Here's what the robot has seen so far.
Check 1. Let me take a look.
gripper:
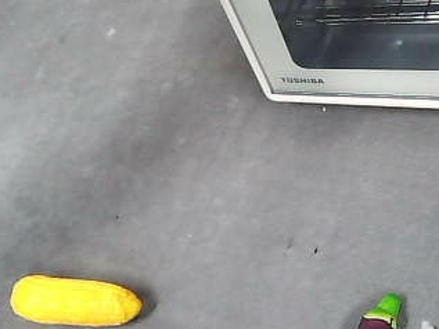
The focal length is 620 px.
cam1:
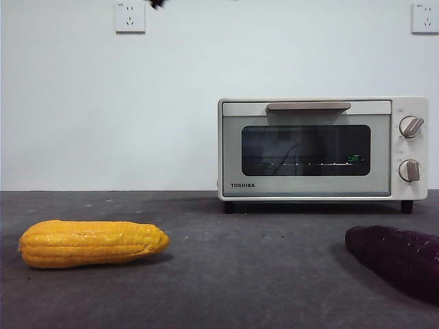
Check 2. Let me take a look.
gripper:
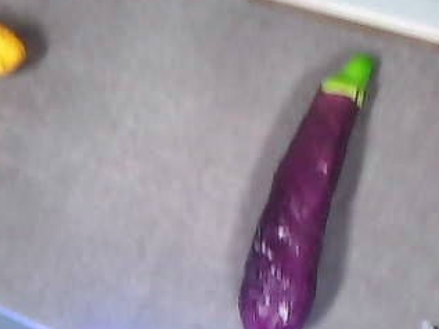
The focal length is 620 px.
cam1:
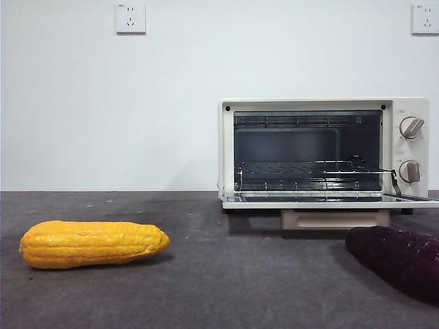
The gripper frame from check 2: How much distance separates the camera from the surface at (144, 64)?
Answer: That's 407 mm.
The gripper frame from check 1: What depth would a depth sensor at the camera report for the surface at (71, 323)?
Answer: Depth: 551 mm.
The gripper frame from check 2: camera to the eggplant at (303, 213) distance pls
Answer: About 328 mm from the camera.
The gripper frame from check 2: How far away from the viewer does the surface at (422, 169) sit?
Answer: That's 349 mm.
